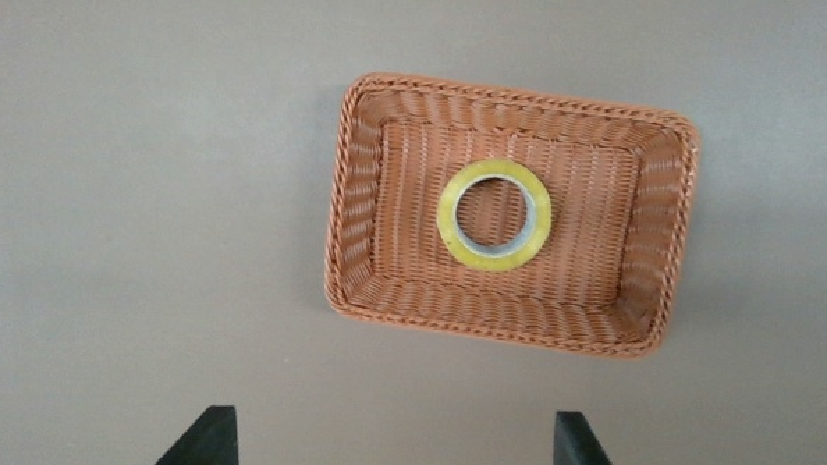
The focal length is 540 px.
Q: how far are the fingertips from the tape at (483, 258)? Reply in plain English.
Measured from the fingertips, the tape at (483, 258) is 0.382 m away.
